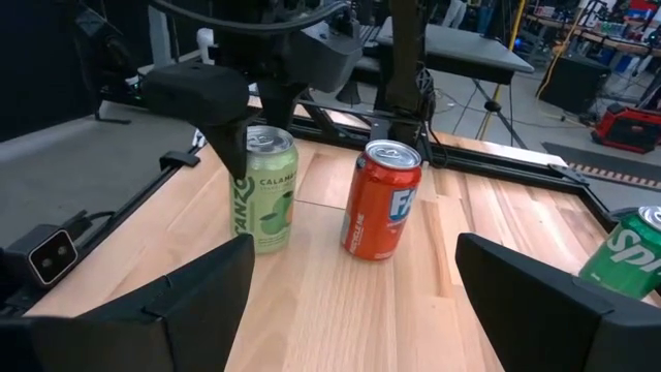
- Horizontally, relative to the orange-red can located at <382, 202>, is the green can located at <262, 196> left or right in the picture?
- left
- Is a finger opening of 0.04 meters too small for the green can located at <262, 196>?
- yes
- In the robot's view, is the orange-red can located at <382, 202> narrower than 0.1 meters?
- yes
